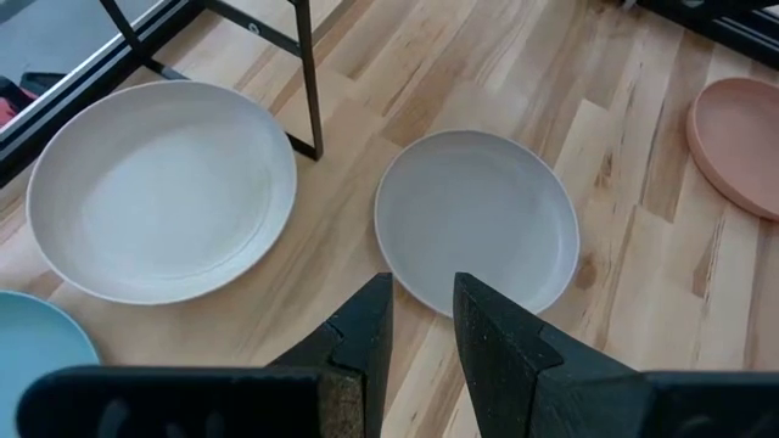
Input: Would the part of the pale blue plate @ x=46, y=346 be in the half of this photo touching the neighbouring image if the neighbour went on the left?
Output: yes
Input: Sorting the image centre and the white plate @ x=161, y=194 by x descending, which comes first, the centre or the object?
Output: the centre
